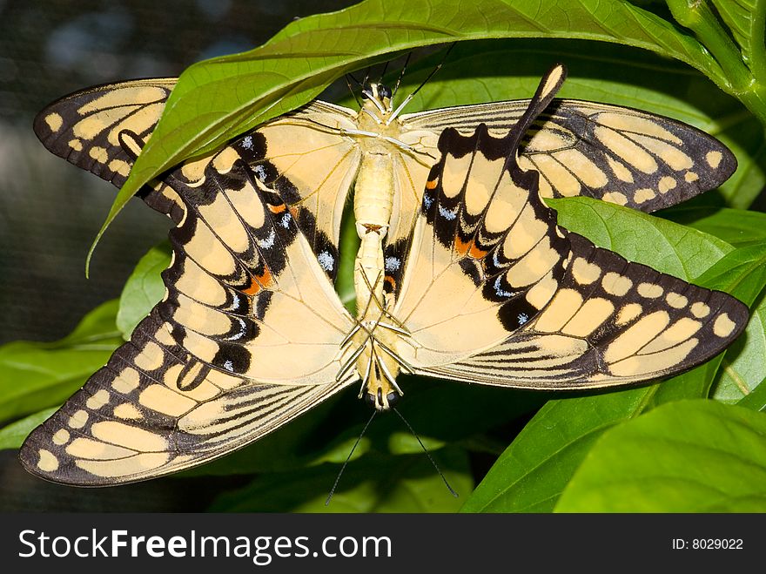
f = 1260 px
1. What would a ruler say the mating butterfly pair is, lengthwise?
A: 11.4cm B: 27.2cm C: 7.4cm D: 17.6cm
A
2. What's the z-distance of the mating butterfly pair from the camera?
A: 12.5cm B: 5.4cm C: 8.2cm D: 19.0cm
D
